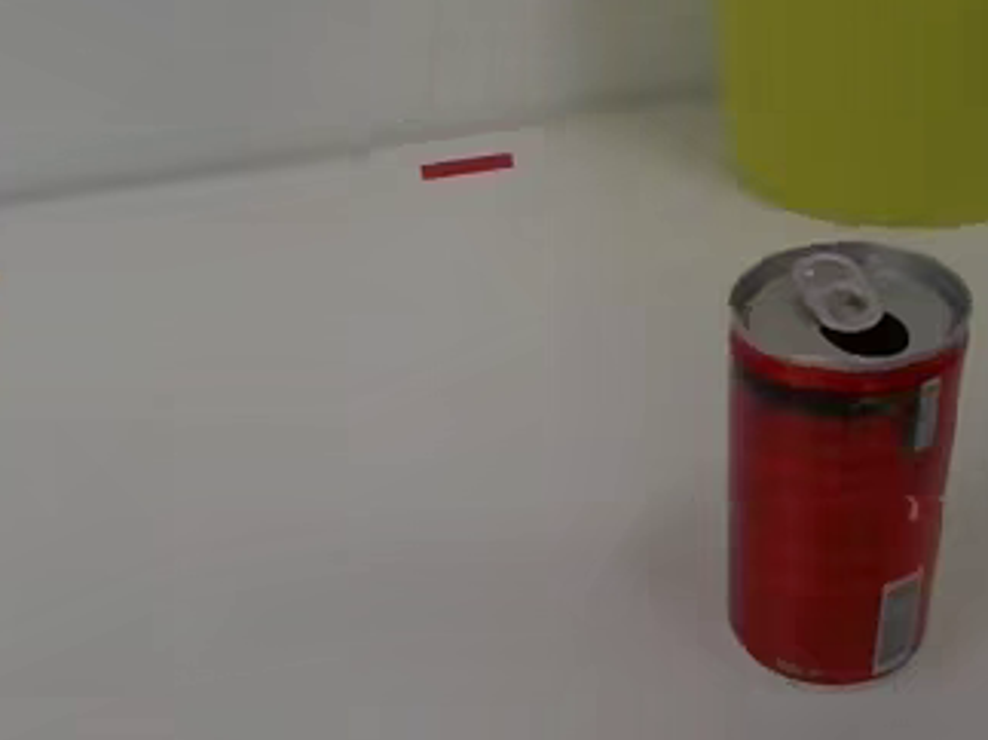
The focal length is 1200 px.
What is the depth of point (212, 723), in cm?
32.1
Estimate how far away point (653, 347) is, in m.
0.446
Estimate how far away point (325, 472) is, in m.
0.409
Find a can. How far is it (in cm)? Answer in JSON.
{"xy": [842, 466], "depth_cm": 26.4}
